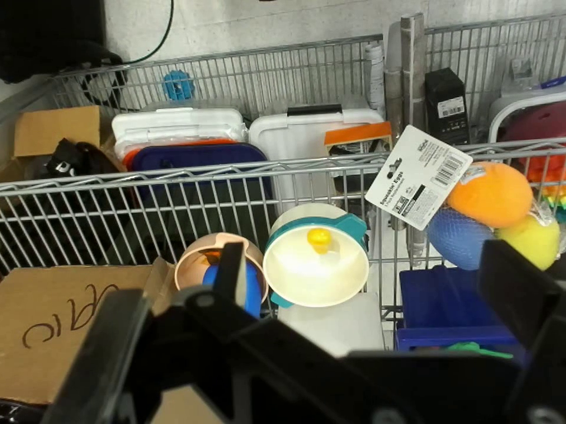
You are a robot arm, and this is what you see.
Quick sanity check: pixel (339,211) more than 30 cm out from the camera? yes
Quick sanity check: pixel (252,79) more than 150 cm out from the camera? no
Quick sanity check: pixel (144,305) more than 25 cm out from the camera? no
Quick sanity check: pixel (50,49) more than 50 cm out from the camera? yes
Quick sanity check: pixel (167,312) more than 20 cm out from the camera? no
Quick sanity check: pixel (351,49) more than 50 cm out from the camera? yes
